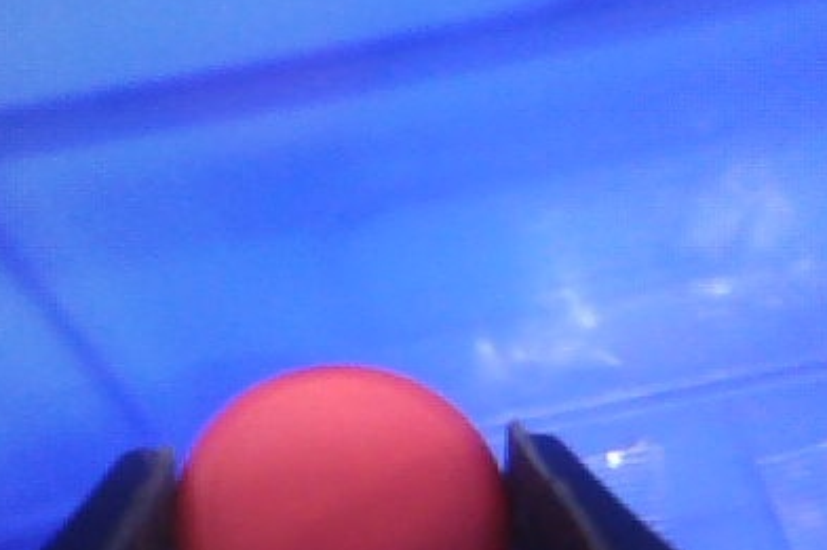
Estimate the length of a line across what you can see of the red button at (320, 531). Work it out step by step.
Physical size ≈ 3.3 cm
Opposite edges: (176, 531), (507, 531)
Size in pixels = 507 - 176 = 331 px
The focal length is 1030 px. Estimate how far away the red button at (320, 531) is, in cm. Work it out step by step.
Distance = focal length × physical size / size in pixels = 1030 × 3.3 / 331 = 10.3 cm
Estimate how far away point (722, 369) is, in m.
0.199
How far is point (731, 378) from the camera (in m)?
0.205
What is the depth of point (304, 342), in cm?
15.9
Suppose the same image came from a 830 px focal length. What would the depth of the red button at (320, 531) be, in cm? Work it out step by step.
Distance = focal length × physical size / size in pixels = 830 × 3.3 / 331 = 8.3 cm
